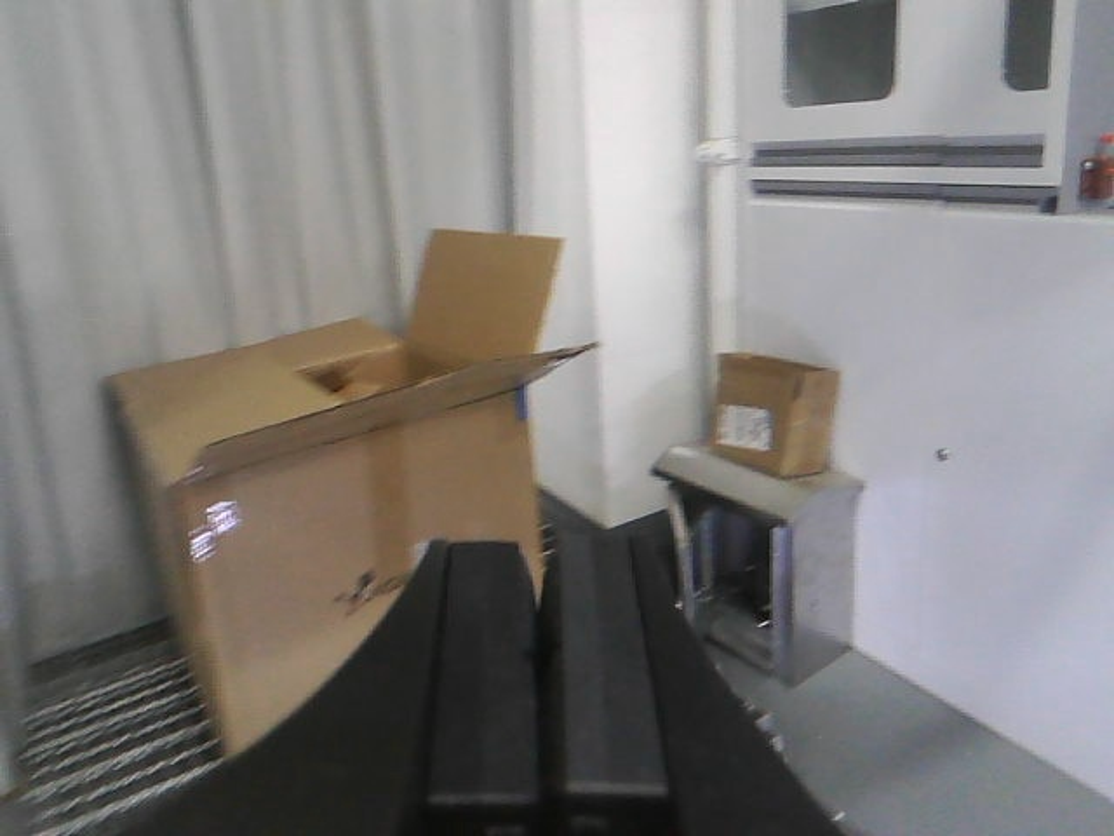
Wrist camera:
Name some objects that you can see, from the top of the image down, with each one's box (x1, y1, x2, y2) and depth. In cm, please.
- white curtain: [0, 0, 512, 660], 153.5 cm
- small brown cardboard box: [108, 230, 587, 754], 108.4 cm
- small brown cardboard box: [712, 354, 839, 477], 157.5 cm
- gray metal stand: [653, 446, 863, 683], 154.9 cm

